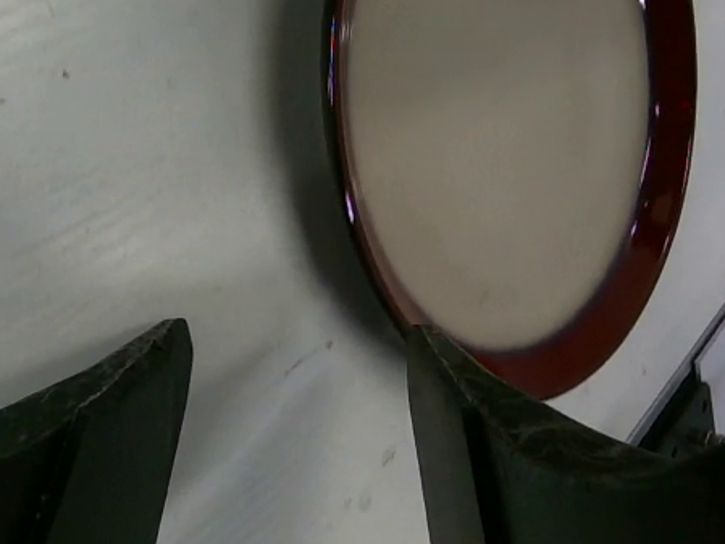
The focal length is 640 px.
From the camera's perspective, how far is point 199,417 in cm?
15.6

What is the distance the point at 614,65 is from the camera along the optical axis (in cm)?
27.4

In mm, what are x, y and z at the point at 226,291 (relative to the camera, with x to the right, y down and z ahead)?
(-34, 5, 157)

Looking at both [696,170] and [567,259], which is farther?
[696,170]

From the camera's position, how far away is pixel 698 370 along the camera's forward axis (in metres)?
0.366

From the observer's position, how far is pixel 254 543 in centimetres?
17.2

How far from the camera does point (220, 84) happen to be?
0.149 m

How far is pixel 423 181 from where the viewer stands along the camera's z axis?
0.201 m

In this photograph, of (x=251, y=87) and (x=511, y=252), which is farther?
(x=511, y=252)

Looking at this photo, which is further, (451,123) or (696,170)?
(696,170)

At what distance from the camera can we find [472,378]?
0.351ft

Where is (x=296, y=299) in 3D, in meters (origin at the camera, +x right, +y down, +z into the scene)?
(-0.018, 0.007, 0.173)

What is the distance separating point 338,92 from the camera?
0.149 m

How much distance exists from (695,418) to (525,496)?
345 millimetres

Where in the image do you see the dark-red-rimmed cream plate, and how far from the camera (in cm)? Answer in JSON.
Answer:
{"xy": [507, 115], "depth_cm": 22.7}

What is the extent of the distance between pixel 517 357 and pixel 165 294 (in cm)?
13.4
